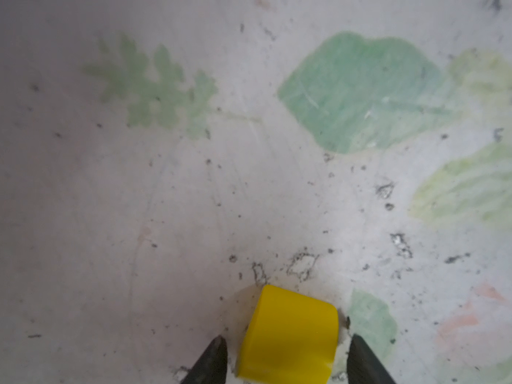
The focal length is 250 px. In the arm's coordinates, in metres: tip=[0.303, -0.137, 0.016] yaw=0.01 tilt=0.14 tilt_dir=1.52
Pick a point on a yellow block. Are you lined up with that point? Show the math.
Yellow block: pixel (288, 342)
Going straight down, the gripper lands at: (286, 354)
Offset right in the picture ~ 0.000 m
Offset up in the picture ~ 0.013 m
Picture right, in the arm's axes = (cos(yaw), sin(yaw)) = (cos(0.01), sin(0.01)) = (1.000, 0.010)
Picture up, in the arm's axes = (-sin(yaw), cos(yaw)) = (-0.010, 1.000)
Move = offset right * picture right + offset up * picture up = 0.000 * (1.000, 0.010) + 0.013 * (-0.010, 1.000) = (0.000, 0.013) m
Goal = tip + move = (0.303, -0.137) + (0.000, 0.013) = (0.303, -0.124) m
Distance to move = sqrt(0.000**2 + 0.013**2) = 0.013 m
Lined up (within 0.02 m)? 0.013 < 0.02, so yes
